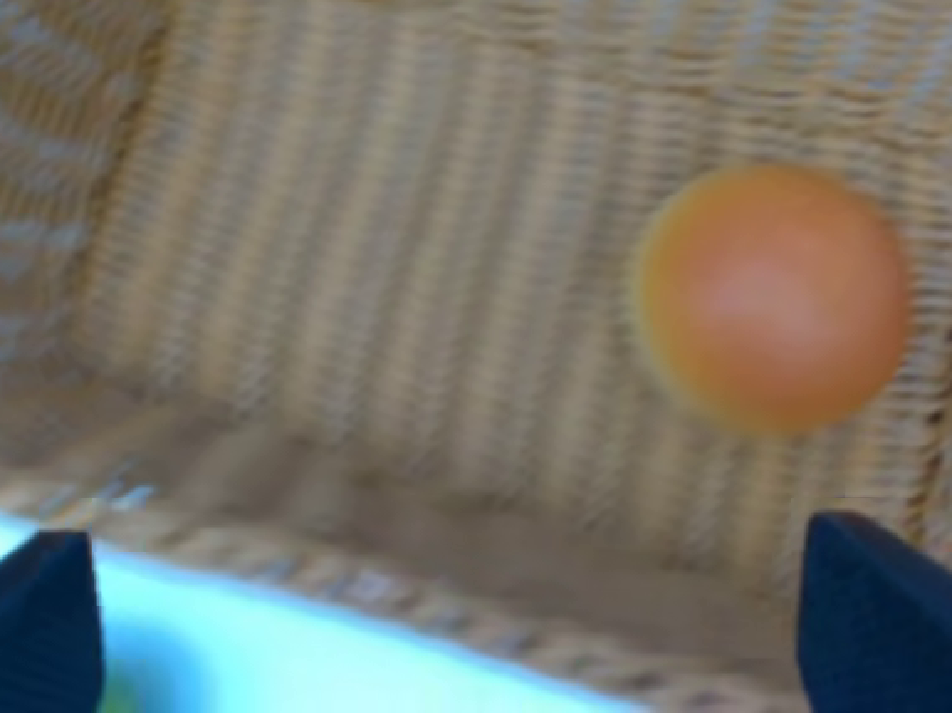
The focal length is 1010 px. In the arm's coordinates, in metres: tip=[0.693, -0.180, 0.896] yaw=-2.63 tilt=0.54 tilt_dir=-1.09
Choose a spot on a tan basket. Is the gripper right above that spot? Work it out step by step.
Tan basket: at (267, 200)
Spot straight below the gripper: (421, 517)
Offset right in the image ~ -0.045 m
Offset up in the image ~ 0.092 m
Image right, in the arm's axes = (cos(yaw), sin(yaw)) = (cos(-2.63), sin(-2.63)) = (-0.872, -0.490)
Image up, in the arm's axes = (-sin(yaw), cos(yaw)) = (0.490, -0.872)
Move = offset right * image right + offset up * image up = -0.045 * (-0.872, -0.490) + 0.092 * (0.490, -0.872) = (0.084, -0.058) m
Target = tip + move = (0.693, -0.180) + (0.084, -0.058) = (0.777, -0.238) m
Distance to move = sqrt(0.084**2 + (-0.058)**2) = 0.102 m
Lined up (within 0.02 m)? 0.102 >= 0.02, so no
